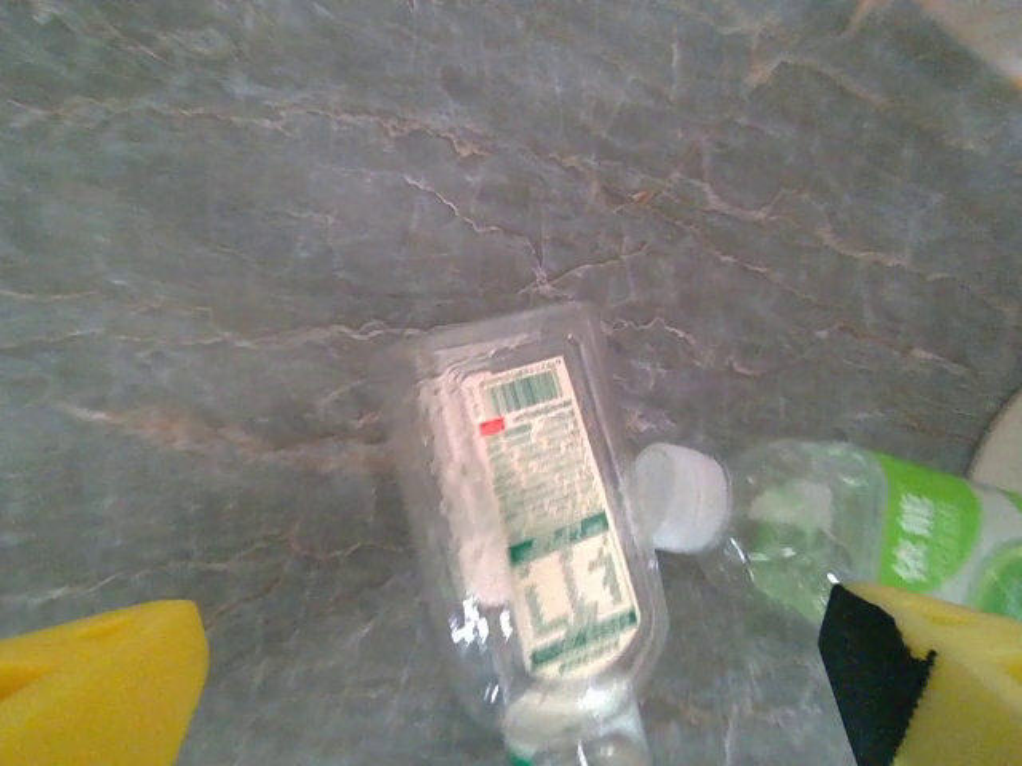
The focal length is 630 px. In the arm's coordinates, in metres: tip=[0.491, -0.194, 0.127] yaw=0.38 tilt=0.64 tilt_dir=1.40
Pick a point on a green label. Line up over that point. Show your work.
Green label: pixel (934, 517)
Where the gripper would land: (419, 548)
Error right in the picture ≈ 0.157 m
Error up in the picture ≈ 0.000 m
Picture right, in the arm's axes = (cos(yaw), sin(yaw)) = (cos(0.38), sin(0.38)) = (0.929, 0.371)
Picture up, in the arm's axes = (-sin(yaw), cos(yaw)) = (-0.371, 0.929)
Move = error right × picture right + error up × picture up = 0.157 × (0.929, 0.371) + 0.000 × (-0.371, 0.929) = (0.146, 0.058) m
New position = tip + move = (0.491, -0.194) + (0.146, 0.058) = (0.637, -0.136) m
Length of the move = √(0.146² + 0.058²) = 0.157 m
Already lined up (within 0.02 m)? 0.157 ≥ 0.02, so no
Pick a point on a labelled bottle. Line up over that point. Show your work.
Labelled bottle: pixel (789, 519)
Where the gripper would land: (419, 548)
Error right in the picture ≈ 0.110 m
Error up in the picture ≈ 0.001 m
Picture right, in the arm's axes = (cos(yaw), sin(yaw)) = (cos(0.38), sin(0.38)) = (0.929, 0.371)
Picture up, in the arm's axes = (-sin(yaw), cos(yaw)) = (-0.371, 0.929)
Move = error right × picture right + error up × picture up = 0.110 × (0.929, 0.371) + 0.001 × (-0.371, 0.929) = (0.102, 0.042) m
New position = tip + move = (0.491, -0.194) + (0.102, 0.042) = (0.593, -0.152) m
Length of the move = √(0.102² + 0.042²) = 0.110 m
Already lined up (within 0.02 m)? 0.110 ≥ 0.02, so no
